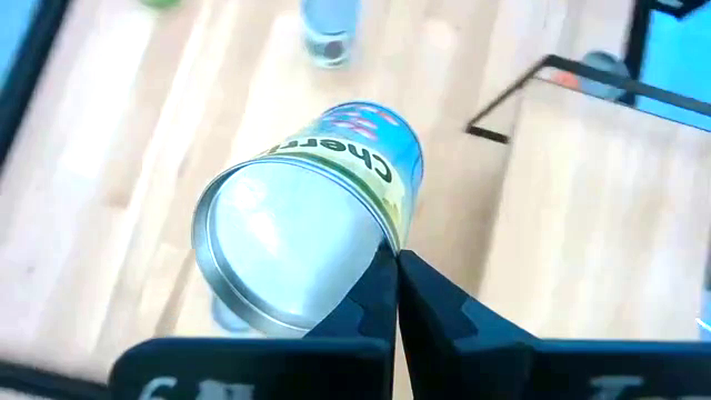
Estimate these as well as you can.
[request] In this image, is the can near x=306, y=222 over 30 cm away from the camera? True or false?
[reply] False.
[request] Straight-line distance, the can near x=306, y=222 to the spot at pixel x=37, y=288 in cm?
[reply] Looks like 45.2 cm.
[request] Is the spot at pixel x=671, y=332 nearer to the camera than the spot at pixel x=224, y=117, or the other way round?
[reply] The spot at pixel x=671, y=332 is closer.
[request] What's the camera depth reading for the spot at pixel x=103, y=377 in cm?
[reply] Depth: 39.6 cm.
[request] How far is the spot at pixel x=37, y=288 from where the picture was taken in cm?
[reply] Maybe 40.0 cm.
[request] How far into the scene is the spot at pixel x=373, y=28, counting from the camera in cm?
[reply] Roughly 47.3 cm from the viewpoint.
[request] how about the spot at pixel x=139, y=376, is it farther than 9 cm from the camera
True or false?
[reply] False.
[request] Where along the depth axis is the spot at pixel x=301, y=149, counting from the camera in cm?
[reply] Close to 11.1 cm.
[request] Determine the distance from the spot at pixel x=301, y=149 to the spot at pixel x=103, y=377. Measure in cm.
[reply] Somewhere around 44.2 cm.
